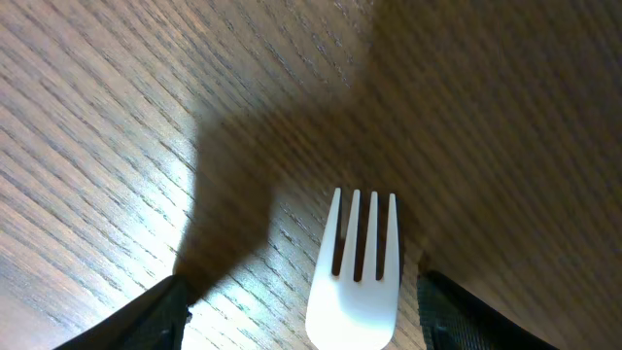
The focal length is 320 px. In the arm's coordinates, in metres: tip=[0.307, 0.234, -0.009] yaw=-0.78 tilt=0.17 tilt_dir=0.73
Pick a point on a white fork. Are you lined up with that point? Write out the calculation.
White fork: pixel (351, 306)
Going straight down, the gripper lands at: (310, 287)
Gap right in the picture ≈ 0.011 m
Gap up in the picture ≈ -0.001 m
Picture right, in the arm's axes = (cos(yaw), sin(yaw)) = (cos(-0.78), sin(-0.78)) = (0.711, -0.703)
Picture up, in the arm's axes = (-sin(yaw), cos(yaw)) = (0.703, 0.711)
Move = gap right × picture right + gap up × picture up = 0.011 × (0.711, -0.703) + (-0.001) × (0.703, 0.711) = (0.007, -0.008) m
Target = tip + move = (0.307, 0.234) + (0.007, -0.008) = (0.314, 0.226) m
Length of the move = √(0.007² + (-0.008)²) = 0.011 m
Lined up (within 0.02 m)? 0.011 < 0.02, so yes
